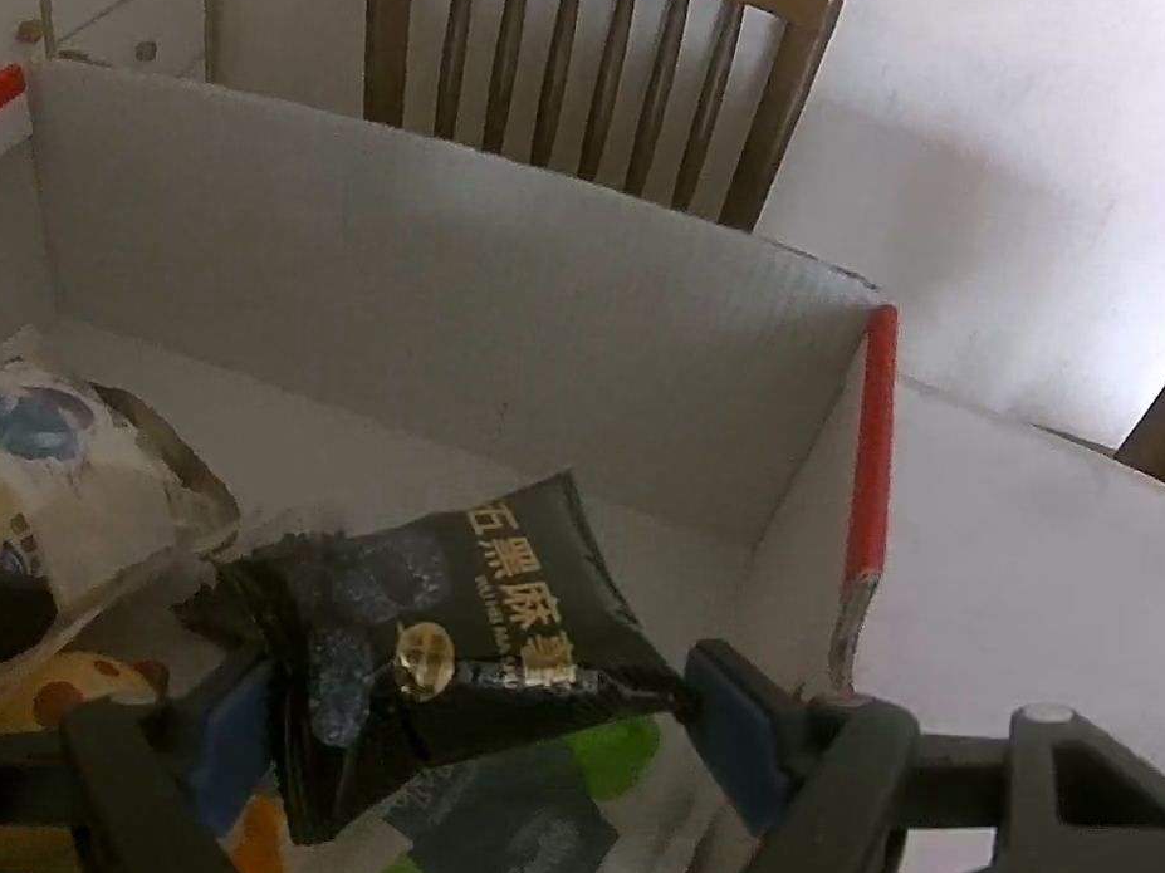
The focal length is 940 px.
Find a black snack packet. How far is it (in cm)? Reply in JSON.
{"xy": [464, 634], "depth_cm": 12.9}
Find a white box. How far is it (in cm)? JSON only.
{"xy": [464, 281], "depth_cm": 26.8}
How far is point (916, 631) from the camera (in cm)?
29.0
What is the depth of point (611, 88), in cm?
92.6
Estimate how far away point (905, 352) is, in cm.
110.7
